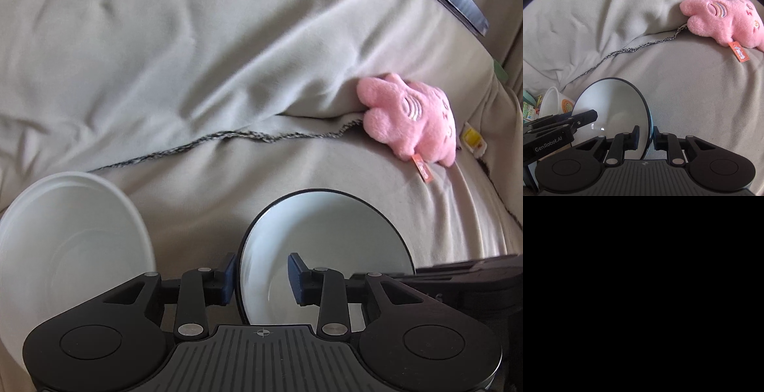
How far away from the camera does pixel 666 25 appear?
0.23m

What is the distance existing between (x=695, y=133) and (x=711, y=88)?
0.274ft

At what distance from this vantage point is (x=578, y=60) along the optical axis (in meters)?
0.30

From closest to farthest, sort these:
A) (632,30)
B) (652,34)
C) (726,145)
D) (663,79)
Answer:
(726,145) < (663,79) < (632,30) < (652,34)

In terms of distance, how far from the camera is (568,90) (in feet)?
1.04

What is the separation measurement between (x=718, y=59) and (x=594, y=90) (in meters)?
0.23

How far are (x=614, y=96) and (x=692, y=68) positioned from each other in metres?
0.15

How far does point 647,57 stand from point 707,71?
13.4 centimetres

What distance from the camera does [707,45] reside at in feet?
0.66

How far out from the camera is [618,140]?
0.08m

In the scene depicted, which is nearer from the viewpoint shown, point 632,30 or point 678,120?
point 678,120

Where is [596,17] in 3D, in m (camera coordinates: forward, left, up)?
(0.197, 0.118, 0.206)

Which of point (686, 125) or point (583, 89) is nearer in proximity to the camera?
point (686, 125)

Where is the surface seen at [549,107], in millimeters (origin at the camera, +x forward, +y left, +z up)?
(237, 276, -17)

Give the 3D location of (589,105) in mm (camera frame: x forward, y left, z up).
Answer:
(151, 82, -5)

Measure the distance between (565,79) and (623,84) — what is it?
0.34 meters

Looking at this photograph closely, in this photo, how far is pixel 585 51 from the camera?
28.2cm

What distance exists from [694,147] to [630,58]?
0.24 m

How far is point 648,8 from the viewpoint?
0.621ft

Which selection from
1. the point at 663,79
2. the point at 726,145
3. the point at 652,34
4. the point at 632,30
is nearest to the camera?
the point at 726,145

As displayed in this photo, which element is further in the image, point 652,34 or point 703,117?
point 652,34

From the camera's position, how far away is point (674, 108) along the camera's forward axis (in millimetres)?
184

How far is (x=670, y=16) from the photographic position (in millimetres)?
211
